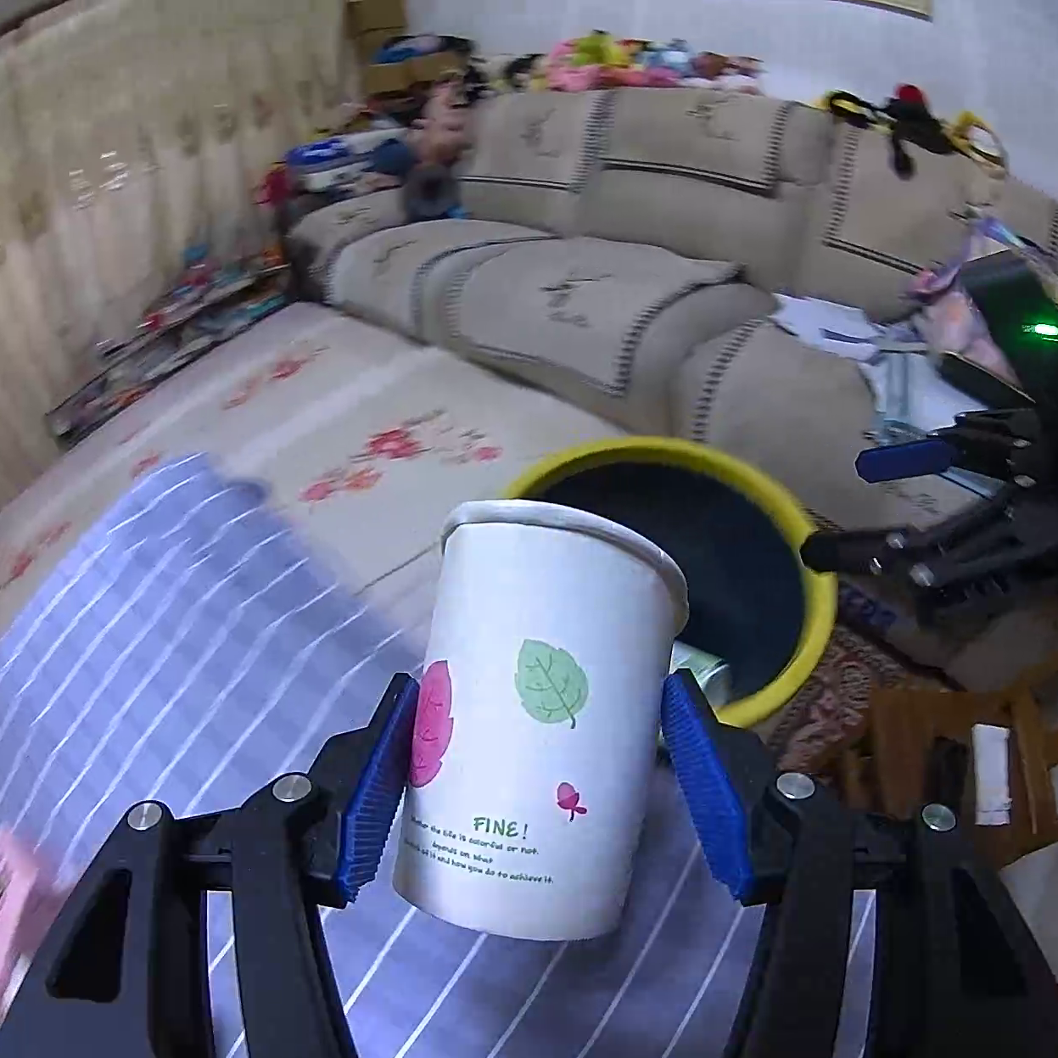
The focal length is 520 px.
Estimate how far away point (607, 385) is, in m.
1.042
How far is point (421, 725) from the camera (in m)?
0.096
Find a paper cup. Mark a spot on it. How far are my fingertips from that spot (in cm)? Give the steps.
Where the fingertips would meet: pixel (534, 694), depth ≈ 13.1 cm
Paper cup: pixel (561, 613), depth ≈ 9.7 cm
Ahead = object depth - fingertip depth = 9.7 - 13.1 = -3.4 cm
Right of the fingertips ≈ 0.5 cm
Down from the fingertips ≈ -2.5 cm
Total distance = √(ahead² + right² + down²) = √((-3.4)² + 0.5² + (-2.5)²) = 4.2 cm
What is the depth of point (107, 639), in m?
0.231
